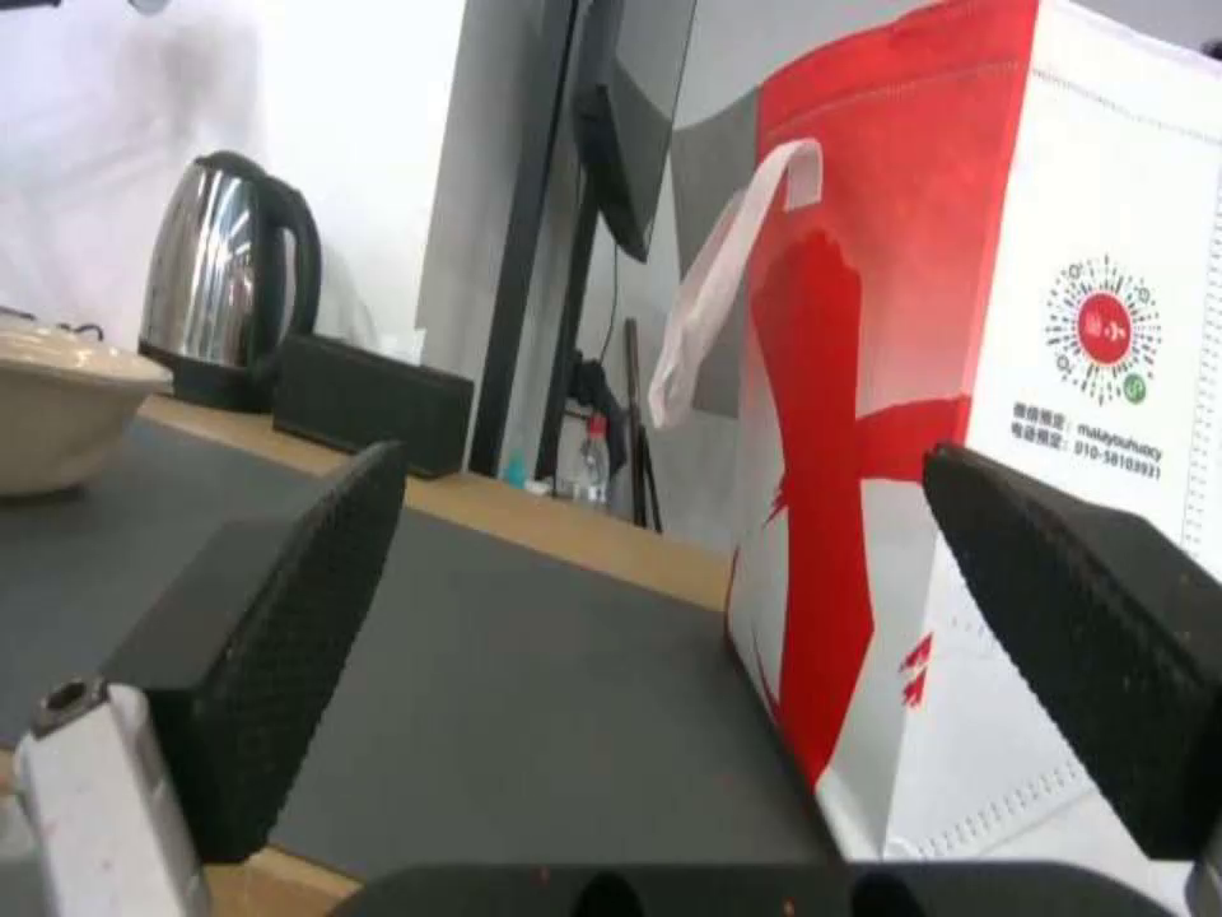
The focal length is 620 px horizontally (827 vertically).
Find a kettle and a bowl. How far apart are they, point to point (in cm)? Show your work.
Kettle: at (218, 316), depth ≈ 77.3 cm
Bowl: at (74, 390), depth ≈ 36.6 cm
Difference across the image ≈ 20.1 cm
Depth difference = 77.3 - 36.6 = 40.7 cm
Total distance = √(difference across the image² + depth difference²) = √(20.1² + 40.7²) = 45.4 cm
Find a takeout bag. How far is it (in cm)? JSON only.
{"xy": [969, 233], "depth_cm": 27.9}
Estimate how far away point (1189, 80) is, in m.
0.272
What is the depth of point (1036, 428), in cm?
27.7
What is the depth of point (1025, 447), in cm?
27.8
